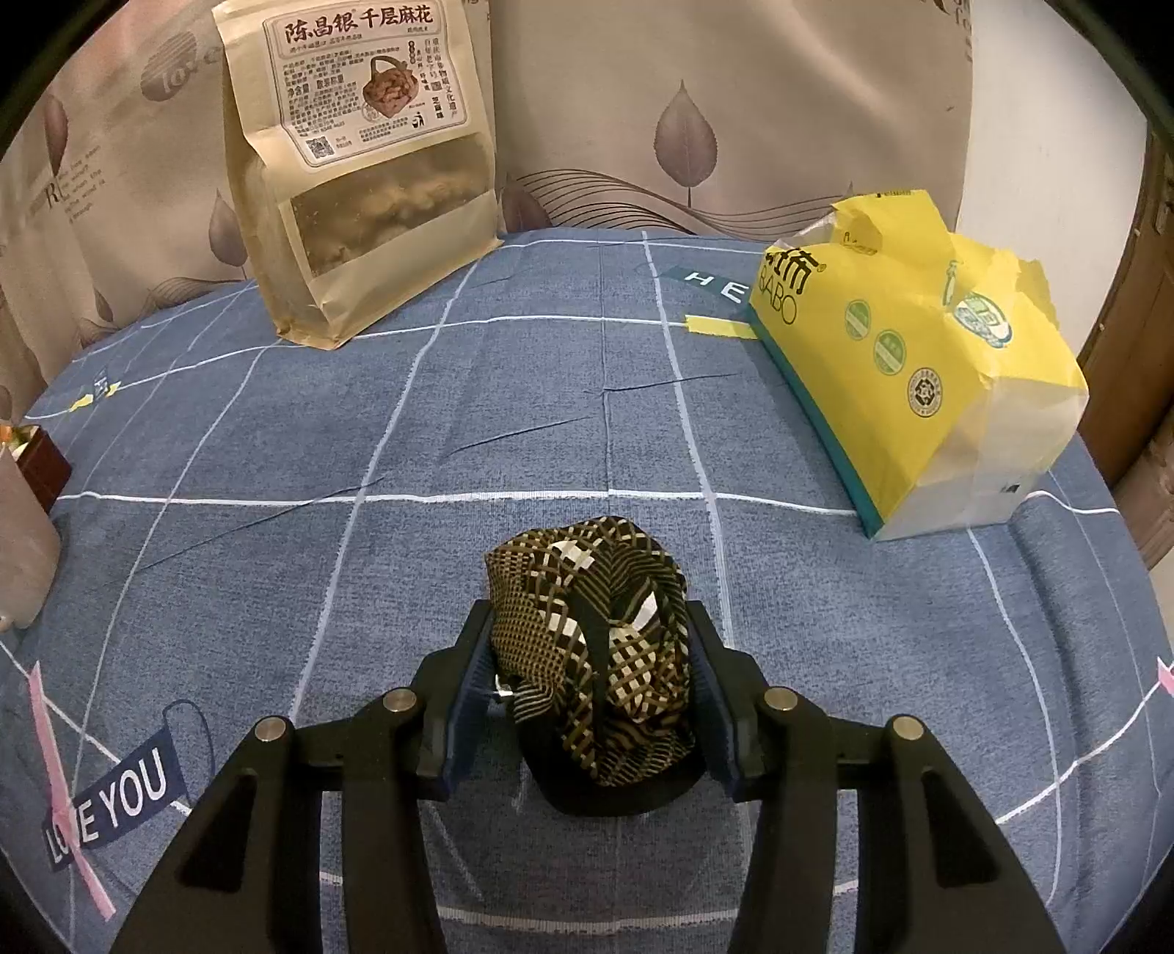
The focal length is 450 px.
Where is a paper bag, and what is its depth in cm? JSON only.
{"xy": [919, 346], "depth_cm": 10.9}
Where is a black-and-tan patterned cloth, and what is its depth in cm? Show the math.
Location: (588, 637)
Endpoints: (496, 658), (687, 646)
Size in the image = √((687 - 496)² + (658 - 646)²) = 191 px
Real size ≈ 4.4 cm
Distance = focal length · real size / size in the image = 450 · 4.4 / 191 = 10.4 cm
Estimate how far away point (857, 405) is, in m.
0.143
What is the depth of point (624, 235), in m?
0.313
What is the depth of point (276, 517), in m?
0.146
